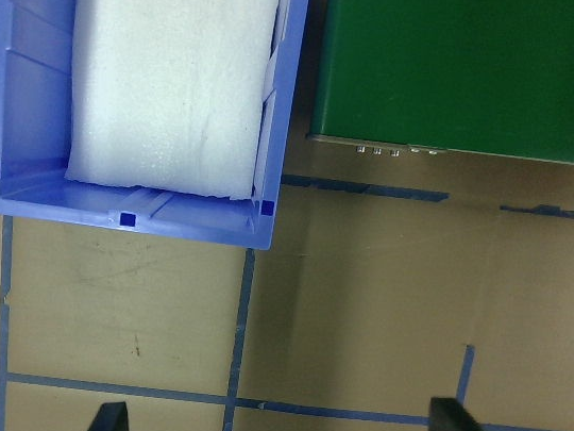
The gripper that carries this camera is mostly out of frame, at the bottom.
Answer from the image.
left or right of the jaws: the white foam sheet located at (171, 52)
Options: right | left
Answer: left
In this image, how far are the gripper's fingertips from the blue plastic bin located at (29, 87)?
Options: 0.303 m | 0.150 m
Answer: 0.303 m
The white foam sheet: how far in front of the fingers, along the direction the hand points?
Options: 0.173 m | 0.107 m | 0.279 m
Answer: 0.279 m
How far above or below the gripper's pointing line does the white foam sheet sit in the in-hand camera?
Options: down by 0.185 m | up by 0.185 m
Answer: up by 0.185 m
